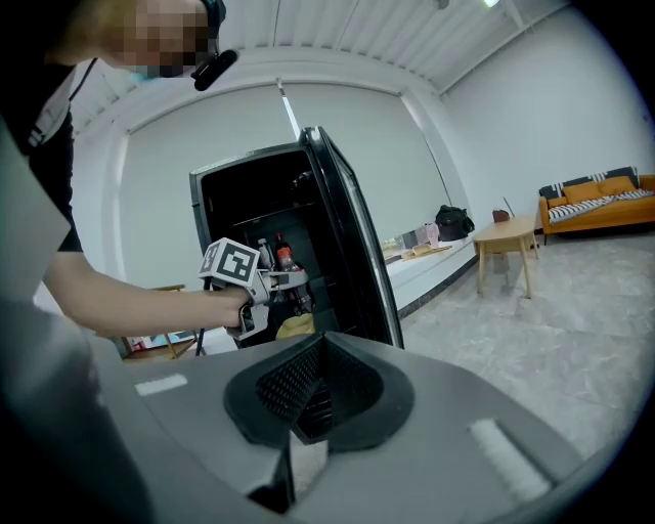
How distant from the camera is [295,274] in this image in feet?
1.004

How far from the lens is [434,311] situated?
103.5cm

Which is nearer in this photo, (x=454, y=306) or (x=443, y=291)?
(x=454, y=306)

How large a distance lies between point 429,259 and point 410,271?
0.250 metres

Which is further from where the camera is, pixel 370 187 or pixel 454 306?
pixel 370 187

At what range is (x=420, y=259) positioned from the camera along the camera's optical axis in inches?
47.67

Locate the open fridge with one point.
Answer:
[255,219]

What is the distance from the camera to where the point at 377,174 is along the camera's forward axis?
130.9 centimetres

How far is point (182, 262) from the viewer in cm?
89.7

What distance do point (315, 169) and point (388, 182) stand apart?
122.3 centimetres

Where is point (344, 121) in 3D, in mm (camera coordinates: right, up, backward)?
(187, 1373, -1241)

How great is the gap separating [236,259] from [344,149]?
4.753 ft

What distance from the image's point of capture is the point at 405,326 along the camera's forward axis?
1.011 m

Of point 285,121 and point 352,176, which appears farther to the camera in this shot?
point 285,121

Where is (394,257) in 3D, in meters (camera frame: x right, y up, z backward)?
(0.662, 0.014, -1.418)

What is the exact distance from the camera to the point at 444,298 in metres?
1.132

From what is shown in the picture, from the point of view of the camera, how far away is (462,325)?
0.751m

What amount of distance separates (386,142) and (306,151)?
150.3cm
